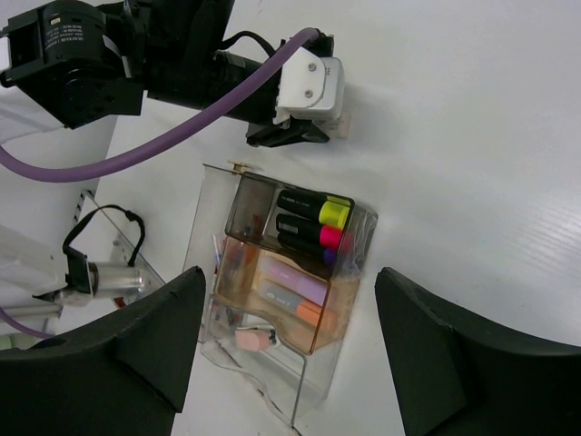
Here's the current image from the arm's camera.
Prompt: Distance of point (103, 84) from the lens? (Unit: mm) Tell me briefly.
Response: I'd say 260 mm.

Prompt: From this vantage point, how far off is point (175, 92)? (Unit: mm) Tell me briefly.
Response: The depth is 299 mm.

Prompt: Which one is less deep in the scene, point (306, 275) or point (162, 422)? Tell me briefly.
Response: point (162, 422)

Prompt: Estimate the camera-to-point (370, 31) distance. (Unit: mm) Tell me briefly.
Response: Close to 410 mm.

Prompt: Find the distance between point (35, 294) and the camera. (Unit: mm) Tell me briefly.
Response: 524 mm from the camera.

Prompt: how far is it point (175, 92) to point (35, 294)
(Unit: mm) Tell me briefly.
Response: I'd say 423 mm.

